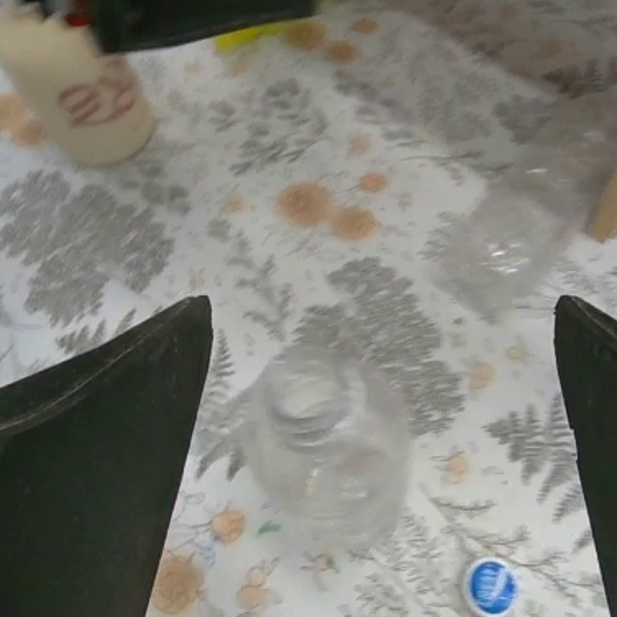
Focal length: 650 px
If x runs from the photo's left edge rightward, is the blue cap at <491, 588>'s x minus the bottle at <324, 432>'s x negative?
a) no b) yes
a)
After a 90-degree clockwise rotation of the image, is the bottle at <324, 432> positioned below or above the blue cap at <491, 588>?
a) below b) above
b)
